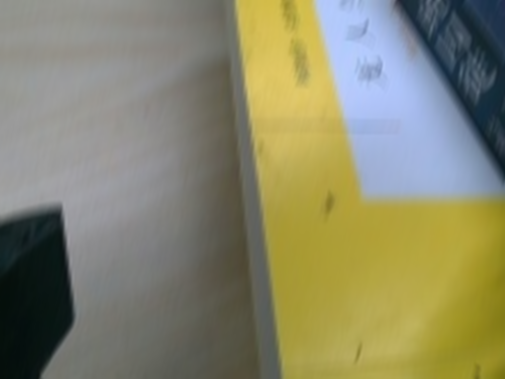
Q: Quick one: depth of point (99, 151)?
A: Roughly 15.1 cm.
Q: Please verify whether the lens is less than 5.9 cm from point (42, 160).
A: no
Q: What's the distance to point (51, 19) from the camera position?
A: Somewhere near 17.3 cm.
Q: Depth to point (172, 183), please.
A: Depth: 15.1 cm.
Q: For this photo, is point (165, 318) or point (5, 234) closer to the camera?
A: Point (5, 234) is closest.
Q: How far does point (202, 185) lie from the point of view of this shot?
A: About 15.3 cm.
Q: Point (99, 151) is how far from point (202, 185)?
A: Just about 3.3 cm.
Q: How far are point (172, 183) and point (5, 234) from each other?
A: approx 7.2 cm
